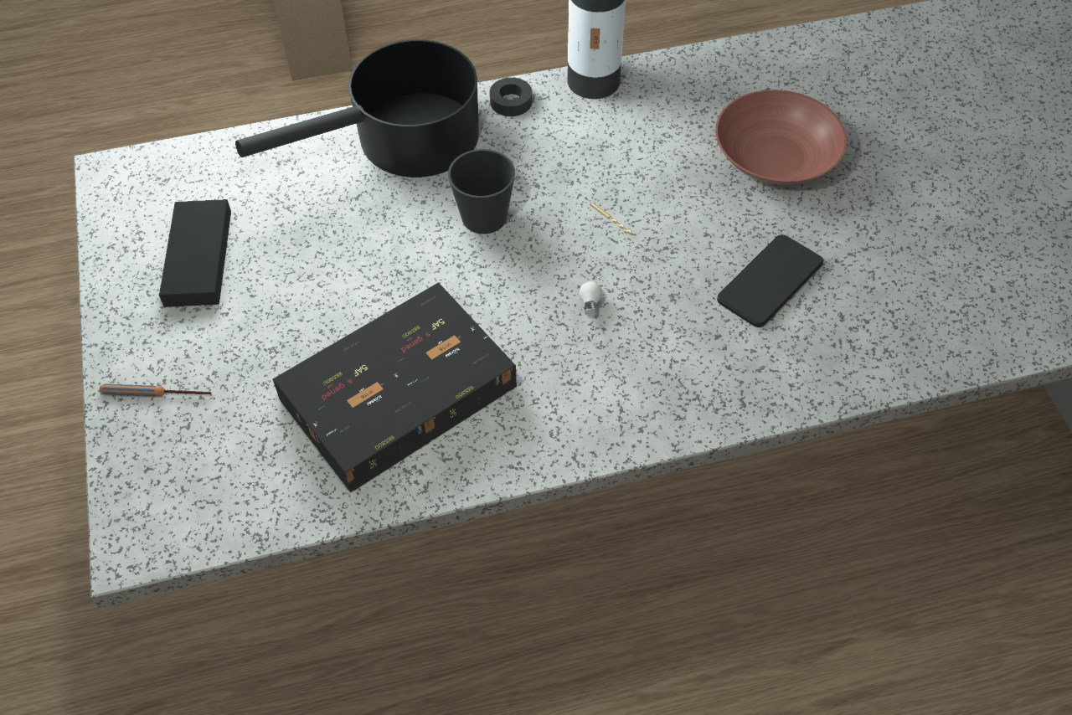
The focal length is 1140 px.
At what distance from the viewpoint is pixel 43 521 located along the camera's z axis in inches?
76.02

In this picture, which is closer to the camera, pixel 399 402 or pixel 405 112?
pixel 399 402

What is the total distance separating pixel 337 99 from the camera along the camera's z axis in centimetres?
252.9

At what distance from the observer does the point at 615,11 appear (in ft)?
4.955

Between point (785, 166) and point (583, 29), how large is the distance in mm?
329

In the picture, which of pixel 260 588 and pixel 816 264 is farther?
pixel 260 588

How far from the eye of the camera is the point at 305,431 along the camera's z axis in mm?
1298

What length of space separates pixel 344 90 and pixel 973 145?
4.769 feet

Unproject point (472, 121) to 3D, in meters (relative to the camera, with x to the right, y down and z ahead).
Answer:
(-0.085, -0.315, 1.524)

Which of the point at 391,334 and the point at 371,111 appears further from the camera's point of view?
the point at 371,111

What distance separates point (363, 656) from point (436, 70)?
902 millimetres

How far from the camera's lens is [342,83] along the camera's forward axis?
255.9cm

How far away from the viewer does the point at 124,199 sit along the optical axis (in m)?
1.518

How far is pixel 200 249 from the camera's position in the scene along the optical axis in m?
1.434

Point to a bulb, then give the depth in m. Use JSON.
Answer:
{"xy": [590, 296], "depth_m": 1.388}

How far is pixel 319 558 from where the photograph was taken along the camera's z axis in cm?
188.8

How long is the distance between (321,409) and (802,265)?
622 mm

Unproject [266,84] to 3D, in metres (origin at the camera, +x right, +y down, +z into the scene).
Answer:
(-0.604, -0.611, 2.558)
